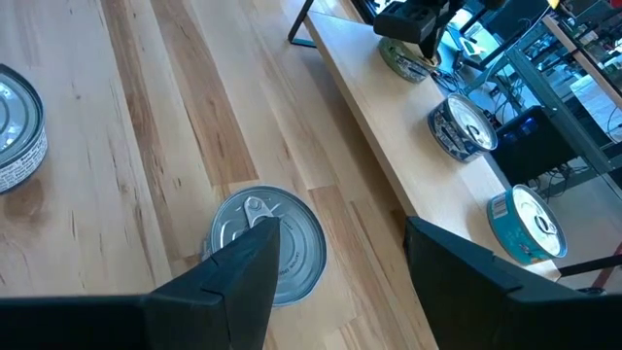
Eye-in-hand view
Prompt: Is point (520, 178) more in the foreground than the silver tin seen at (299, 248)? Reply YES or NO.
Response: NO.

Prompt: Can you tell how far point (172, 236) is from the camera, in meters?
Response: 0.216 m.

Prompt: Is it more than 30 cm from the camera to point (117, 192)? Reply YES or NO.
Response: NO.

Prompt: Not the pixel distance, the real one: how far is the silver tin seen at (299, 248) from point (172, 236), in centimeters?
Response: 8.8 cm.

